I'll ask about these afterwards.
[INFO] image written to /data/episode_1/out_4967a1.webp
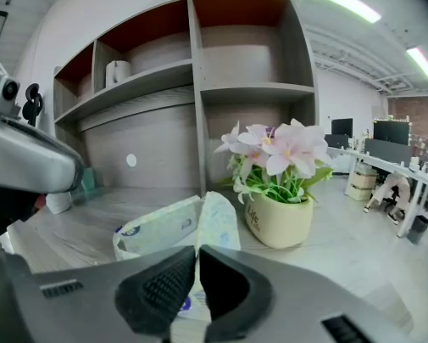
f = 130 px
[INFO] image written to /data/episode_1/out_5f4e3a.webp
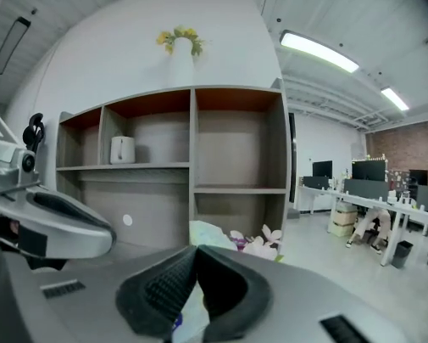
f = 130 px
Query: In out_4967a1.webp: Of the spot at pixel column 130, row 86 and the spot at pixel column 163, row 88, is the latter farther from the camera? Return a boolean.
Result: True
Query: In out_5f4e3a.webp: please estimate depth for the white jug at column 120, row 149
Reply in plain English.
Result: 0.34 m.
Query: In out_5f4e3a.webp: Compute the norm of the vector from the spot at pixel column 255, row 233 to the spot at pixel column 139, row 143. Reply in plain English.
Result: It comes to 0.56 m.
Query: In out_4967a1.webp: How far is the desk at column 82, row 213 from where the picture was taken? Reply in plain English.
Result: Depth: 0.25 m.
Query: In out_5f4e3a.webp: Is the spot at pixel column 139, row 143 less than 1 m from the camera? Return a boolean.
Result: True
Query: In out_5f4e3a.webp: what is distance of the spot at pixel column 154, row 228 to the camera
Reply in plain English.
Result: 0.44 m, roughly.
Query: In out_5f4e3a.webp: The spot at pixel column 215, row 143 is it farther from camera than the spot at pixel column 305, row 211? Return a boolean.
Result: False
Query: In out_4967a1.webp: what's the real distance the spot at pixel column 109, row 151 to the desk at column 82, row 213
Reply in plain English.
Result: Roughly 0.28 m.
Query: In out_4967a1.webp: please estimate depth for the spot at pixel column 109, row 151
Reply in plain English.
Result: That's 0.43 m.
